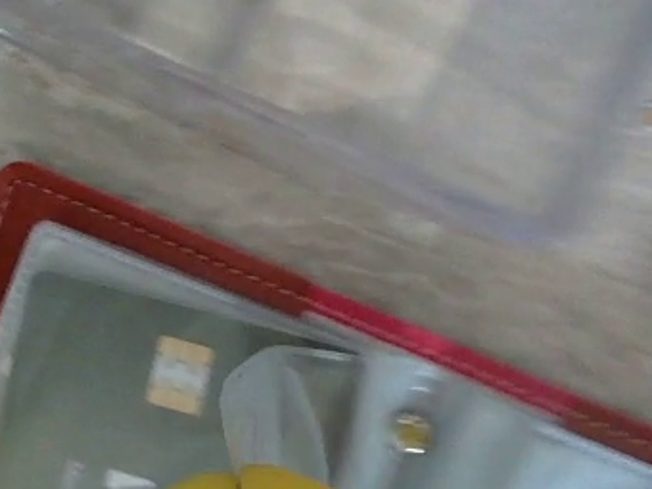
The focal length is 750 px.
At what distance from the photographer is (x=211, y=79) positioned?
12.9cm

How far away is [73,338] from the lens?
0.434 ft

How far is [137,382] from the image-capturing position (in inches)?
5.15

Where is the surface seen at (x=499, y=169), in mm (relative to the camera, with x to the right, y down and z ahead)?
(28, -12, 127)

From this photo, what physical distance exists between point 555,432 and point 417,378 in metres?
0.023

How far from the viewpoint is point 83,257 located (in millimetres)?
132

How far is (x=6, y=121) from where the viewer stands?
13.3cm

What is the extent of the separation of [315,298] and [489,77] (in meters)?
0.047

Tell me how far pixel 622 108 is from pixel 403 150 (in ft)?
0.114

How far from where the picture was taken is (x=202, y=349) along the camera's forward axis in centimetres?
13.0

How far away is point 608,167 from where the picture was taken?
126mm

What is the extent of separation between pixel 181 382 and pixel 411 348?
0.131 feet

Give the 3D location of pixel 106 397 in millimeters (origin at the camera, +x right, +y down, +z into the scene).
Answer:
(-40, 28, 132)

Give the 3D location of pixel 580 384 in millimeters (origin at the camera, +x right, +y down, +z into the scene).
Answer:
(40, 22, 127)

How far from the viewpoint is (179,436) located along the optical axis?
0.424ft

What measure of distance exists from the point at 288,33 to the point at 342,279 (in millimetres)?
43

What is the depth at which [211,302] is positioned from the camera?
0.130 meters

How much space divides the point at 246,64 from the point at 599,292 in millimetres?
69
